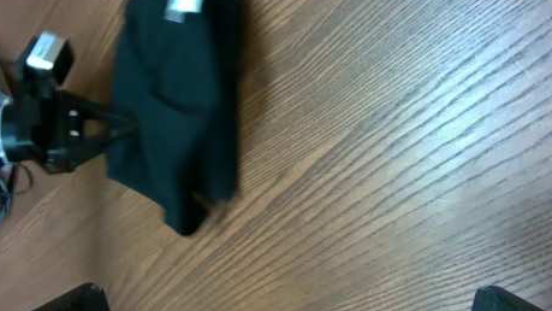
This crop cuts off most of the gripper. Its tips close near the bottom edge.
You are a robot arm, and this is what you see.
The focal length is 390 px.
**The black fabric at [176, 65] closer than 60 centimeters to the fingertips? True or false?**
True.

